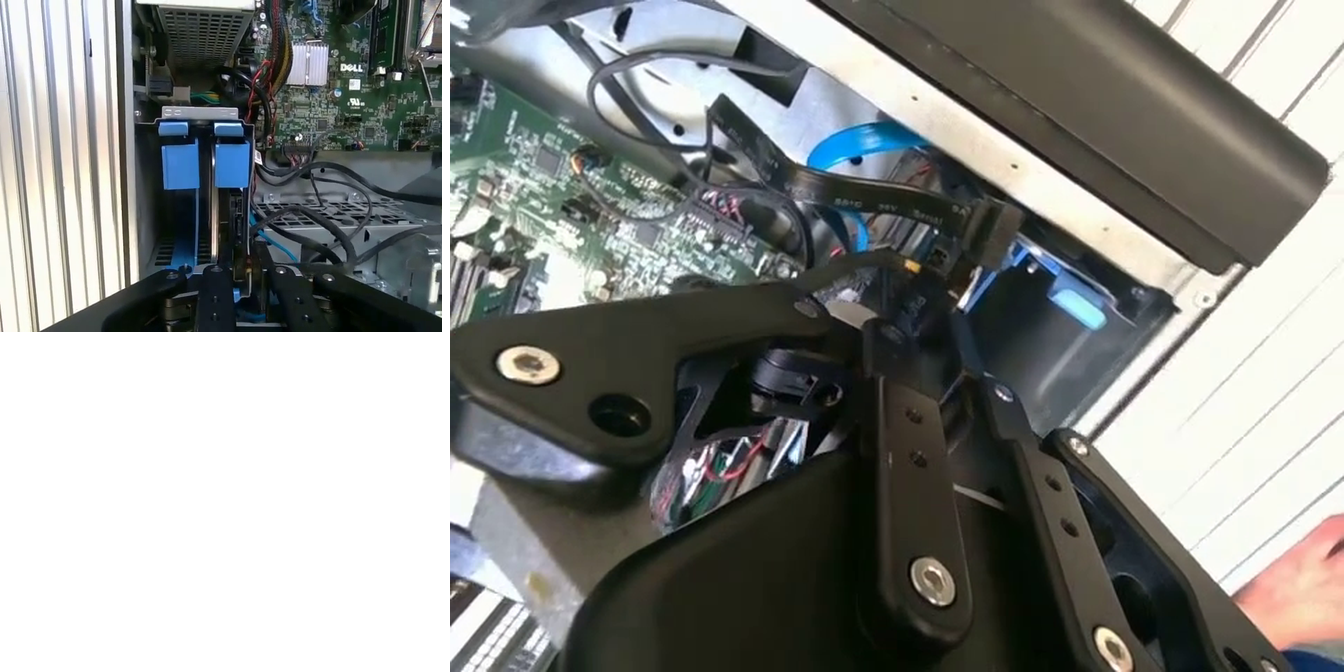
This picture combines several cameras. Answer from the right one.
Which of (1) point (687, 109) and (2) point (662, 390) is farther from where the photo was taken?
(1) point (687, 109)

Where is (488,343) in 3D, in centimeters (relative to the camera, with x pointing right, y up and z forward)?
(-5.1, -0.1, 6.9)

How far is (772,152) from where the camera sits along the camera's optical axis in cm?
11.9

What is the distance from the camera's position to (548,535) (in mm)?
63

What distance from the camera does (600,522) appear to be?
0.220 ft

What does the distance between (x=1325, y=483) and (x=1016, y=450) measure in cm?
38.1

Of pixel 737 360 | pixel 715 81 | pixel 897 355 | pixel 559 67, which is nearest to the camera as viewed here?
pixel 737 360

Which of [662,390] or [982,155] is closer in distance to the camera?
[662,390]

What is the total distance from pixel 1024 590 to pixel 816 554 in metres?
0.031

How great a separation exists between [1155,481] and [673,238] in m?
0.340

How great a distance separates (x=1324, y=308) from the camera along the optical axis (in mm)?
317

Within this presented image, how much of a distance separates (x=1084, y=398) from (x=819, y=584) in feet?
0.397

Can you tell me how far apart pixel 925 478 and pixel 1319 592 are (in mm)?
634

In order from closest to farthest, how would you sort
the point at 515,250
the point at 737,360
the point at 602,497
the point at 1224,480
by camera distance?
the point at 602,497, the point at 737,360, the point at 515,250, the point at 1224,480

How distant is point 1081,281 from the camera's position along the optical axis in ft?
0.513

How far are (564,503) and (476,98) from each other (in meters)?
0.296

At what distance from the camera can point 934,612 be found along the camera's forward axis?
6.3 cm

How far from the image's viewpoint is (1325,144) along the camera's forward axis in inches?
11.17

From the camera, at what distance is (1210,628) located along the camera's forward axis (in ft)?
0.269

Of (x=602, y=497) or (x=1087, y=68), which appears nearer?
(x=602, y=497)

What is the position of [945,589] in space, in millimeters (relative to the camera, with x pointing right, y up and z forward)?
(6, -31, 67)

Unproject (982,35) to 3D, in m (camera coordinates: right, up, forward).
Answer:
(0.019, 0.065, 0.119)

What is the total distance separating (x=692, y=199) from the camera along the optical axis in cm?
28.2
